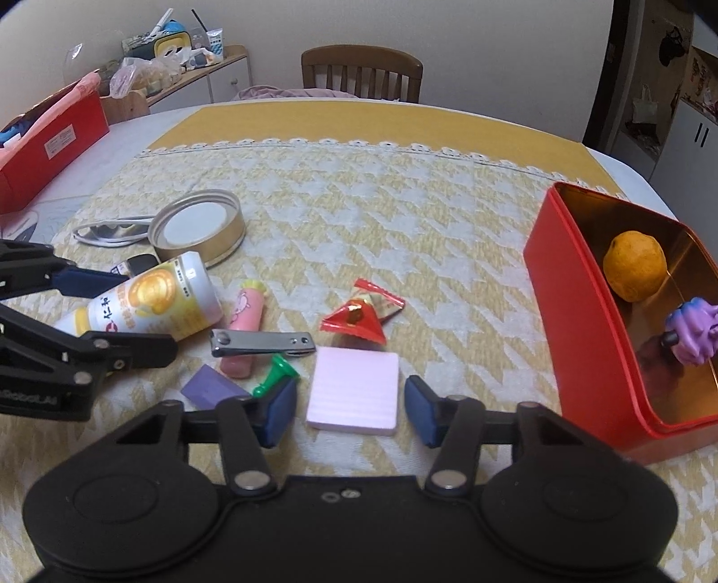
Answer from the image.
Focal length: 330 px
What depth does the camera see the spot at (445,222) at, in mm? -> 261 mm
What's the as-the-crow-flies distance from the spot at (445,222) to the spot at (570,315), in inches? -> 5.2 in
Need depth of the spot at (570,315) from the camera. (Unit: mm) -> 161 mm
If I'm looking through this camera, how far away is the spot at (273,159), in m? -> 0.332 m
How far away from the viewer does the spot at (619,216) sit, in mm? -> 201 mm
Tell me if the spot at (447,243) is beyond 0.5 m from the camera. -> no
